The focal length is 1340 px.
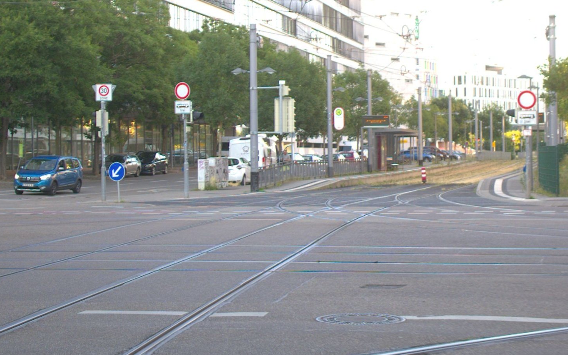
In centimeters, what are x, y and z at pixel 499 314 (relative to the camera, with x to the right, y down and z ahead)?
(210, 132, 1308)

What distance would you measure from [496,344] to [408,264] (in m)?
8.34

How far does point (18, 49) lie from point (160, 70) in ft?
59.8

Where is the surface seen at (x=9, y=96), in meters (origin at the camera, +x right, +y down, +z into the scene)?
(-13.26, -3.89, 64.47)

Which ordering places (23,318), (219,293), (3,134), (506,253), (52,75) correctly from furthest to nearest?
1. (3,134)
2. (52,75)
3. (506,253)
4. (219,293)
5. (23,318)

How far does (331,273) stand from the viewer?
58.2 ft

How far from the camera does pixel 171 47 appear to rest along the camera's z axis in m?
76.6

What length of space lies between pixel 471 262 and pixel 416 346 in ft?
29.8

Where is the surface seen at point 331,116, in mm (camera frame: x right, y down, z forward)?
(2702, -3486, 76576)

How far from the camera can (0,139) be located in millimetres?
67305

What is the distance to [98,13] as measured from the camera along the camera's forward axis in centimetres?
6554

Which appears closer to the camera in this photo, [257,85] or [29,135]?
[257,85]

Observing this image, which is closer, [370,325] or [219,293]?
[370,325]

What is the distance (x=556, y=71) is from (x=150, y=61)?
35.7m

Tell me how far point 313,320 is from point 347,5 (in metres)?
22.8

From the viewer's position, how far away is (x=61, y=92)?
62.6m

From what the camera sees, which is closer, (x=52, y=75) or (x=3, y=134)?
(x=52, y=75)

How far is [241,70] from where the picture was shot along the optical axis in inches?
2481

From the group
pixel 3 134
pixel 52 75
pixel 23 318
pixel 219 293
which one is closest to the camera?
pixel 23 318

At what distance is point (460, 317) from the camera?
12.8 metres

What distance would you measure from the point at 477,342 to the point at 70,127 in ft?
199

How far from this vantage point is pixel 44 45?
60.8 metres

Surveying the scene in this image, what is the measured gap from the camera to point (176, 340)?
11.3 metres
